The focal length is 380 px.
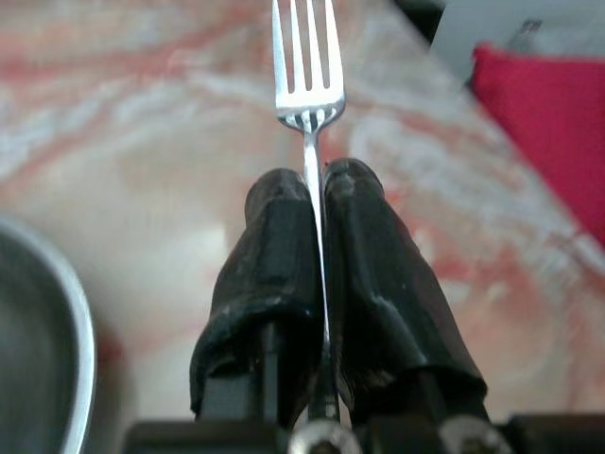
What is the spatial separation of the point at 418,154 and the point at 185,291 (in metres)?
0.194

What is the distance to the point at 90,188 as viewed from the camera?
0.713 feet

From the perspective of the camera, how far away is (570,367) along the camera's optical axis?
183 millimetres

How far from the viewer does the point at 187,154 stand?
246 millimetres

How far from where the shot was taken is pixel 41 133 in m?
0.243

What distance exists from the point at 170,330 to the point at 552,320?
0.192 meters

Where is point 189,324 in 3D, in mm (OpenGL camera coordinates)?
(-50, -45, -170)

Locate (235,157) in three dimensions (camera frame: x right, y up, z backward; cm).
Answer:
(-4.3, 4.3, -25.1)

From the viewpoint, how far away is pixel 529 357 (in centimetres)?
18.4

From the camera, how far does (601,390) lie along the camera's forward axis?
0.178m

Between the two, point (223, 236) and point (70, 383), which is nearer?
point (70, 383)

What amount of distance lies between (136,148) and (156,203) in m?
0.052

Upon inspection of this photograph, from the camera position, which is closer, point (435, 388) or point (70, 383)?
point (435, 388)

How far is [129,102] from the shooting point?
276 mm

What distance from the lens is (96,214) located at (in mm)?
205

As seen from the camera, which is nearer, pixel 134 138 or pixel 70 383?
pixel 70 383

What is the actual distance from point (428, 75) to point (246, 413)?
0.383 meters
